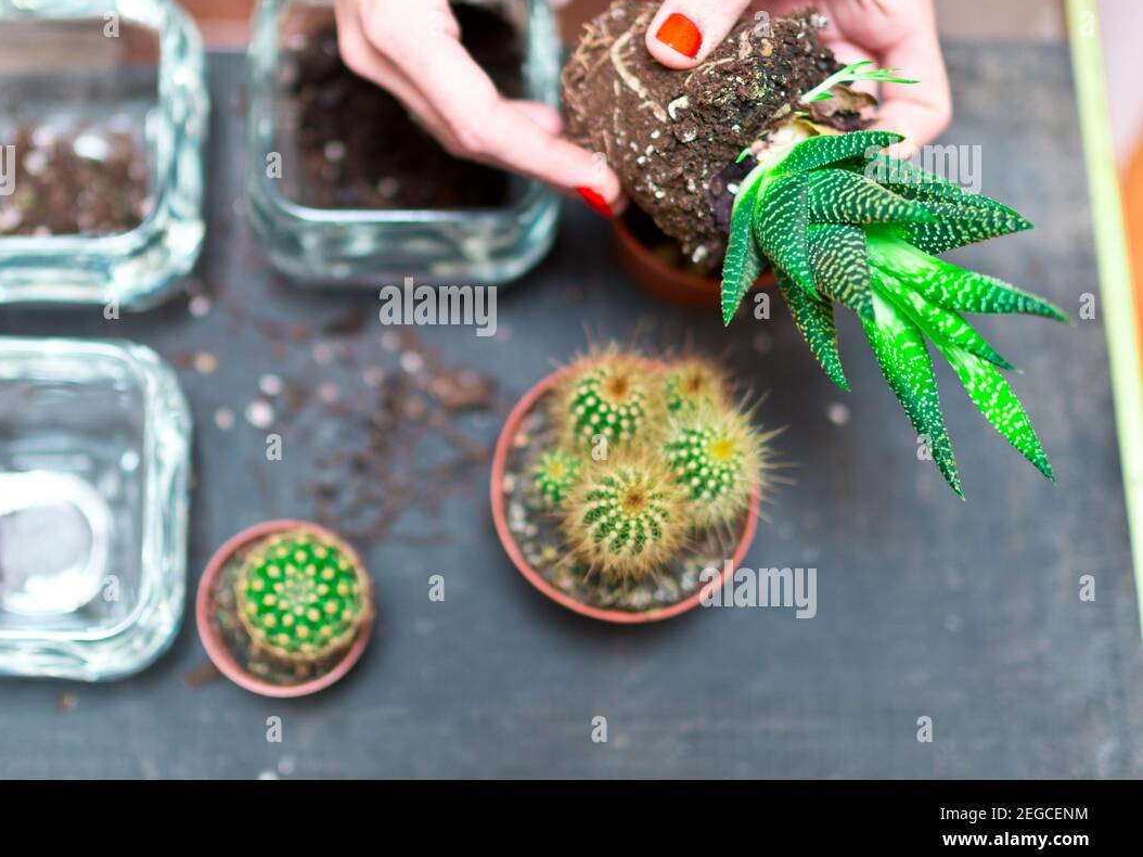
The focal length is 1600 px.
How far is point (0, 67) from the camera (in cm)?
56.4
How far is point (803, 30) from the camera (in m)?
0.45
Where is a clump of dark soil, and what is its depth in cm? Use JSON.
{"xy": [691, 115], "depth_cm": 44.4}
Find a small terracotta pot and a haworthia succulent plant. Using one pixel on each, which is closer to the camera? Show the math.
Small terracotta pot: pixel (555, 591), depth ~ 50.7 cm
Haworthia succulent plant: pixel (883, 272), depth ~ 41.3 cm
Compare the depths: 41.3 < 50.7
Answer: haworthia succulent plant
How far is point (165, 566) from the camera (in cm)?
50.7
